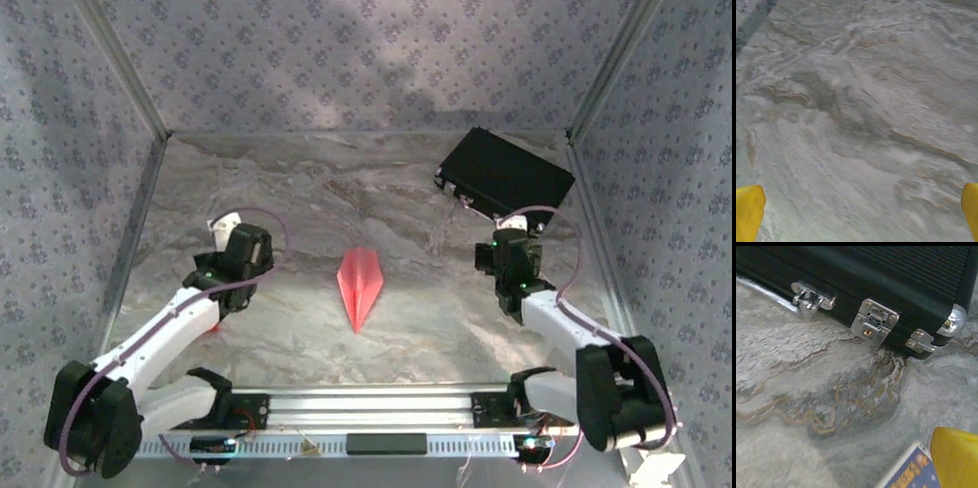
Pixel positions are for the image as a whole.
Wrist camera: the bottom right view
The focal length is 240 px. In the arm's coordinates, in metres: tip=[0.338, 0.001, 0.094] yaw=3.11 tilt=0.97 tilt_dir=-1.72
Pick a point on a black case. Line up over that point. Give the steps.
Black case: pixel (876, 259)
Spot straight below the gripper: (812, 460)
Error right in the picture ≈ 0.035 m
Error up in the picture ≈ 0.119 m
Picture right, in the arm's axes = (cos(yaw), sin(yaw)) = (cos(3.11), sin(3.11)) = (-1.000, 0.032)
Picture up, in the arm's axes = (-sin(yaw), cos(yaw)) = (-0.032, -1.000)
Move = error right * picture right + error up * picture up = 0.035 * (-1.000, 0.032) + 0.119 * (-0.032, -1.000) = (-0.039, -0.118) m
Goal = tip + move = (0.338, 0.001) + (-0.039, -0.118) = (0.299, -0.117) m
Length of the move = sqrt((-0.039)^2 + (-0.118)^2) = 0.124 m
Lined up already (within 0.02 m)? 0.124 >= 0.02, so no
